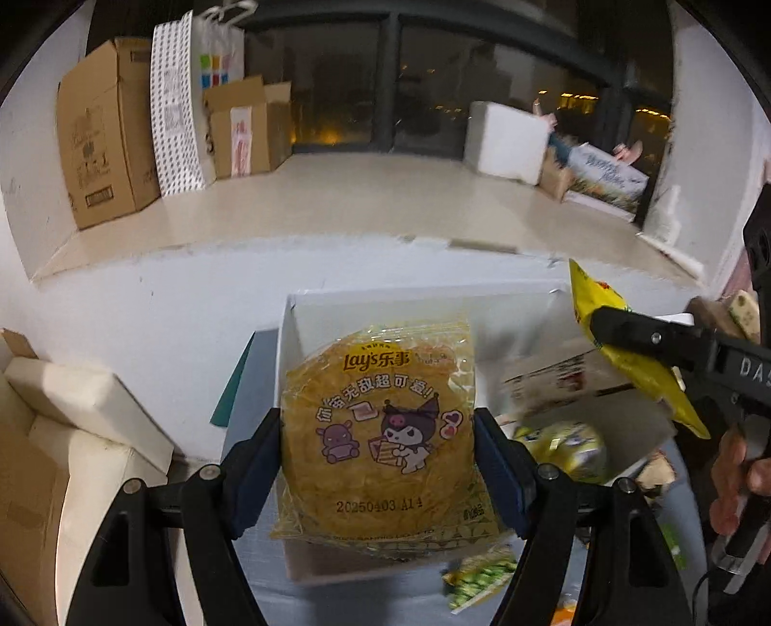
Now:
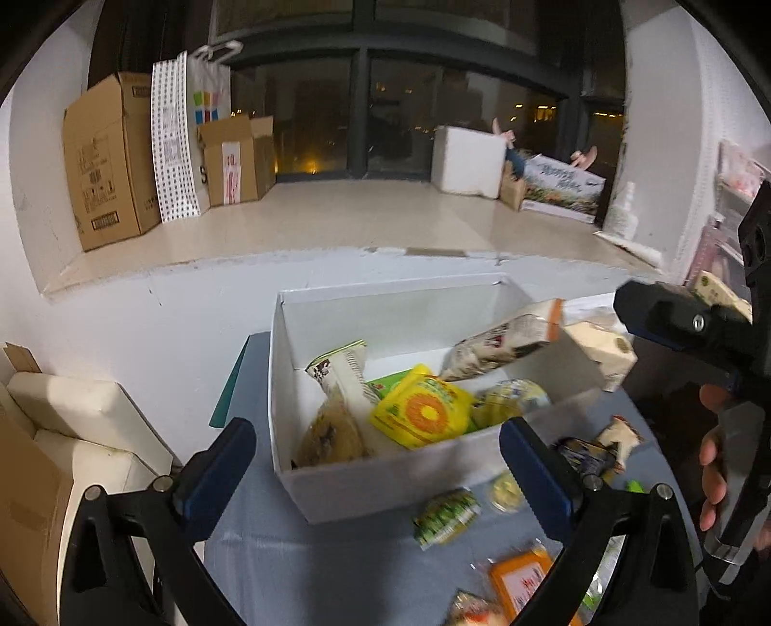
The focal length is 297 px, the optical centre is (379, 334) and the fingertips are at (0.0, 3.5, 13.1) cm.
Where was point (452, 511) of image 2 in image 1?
[492, 576]
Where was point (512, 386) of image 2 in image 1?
[569, 431]
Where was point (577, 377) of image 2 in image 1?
[643, 426]
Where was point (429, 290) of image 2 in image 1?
[476, 297]
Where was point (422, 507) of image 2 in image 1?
[456, 567]
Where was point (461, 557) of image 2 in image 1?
[491, 615]
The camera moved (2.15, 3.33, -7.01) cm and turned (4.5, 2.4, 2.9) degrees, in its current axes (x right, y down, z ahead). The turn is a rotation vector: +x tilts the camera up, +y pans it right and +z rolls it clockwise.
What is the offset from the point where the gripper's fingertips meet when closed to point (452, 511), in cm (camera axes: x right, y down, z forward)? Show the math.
Match in image 1: (492, 576)
Lens distortion: too large to triangulate
Estimated depth ≈ 20.8 cm
Right of the camera ≈ 6.0 cm
Down from the camera ≈ 14.6 cm
Offset = (right, down, depth) − fingertips = (6.0, 14.6, 20.8) − (0.0, 3.5, 13.1) = (6.0, 11.1, 7.7) cm
Between the fingers? no
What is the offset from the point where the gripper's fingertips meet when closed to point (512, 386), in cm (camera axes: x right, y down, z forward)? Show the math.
Match in image 1: (569, 431)
Lens distortion: too large to triangulate
Estimated depth ≈ 28.0 cm
Right of the camera ≈ 13.7 cm
Down from the camera ≈ 5.4 cm
Offset = (right, down, depth) − fingertips = (13.7, 5.4, 28.0) − (0.0, 3.5, 13.1) = (13.7, 1.9, 14.9) cm
Between the fingers? no
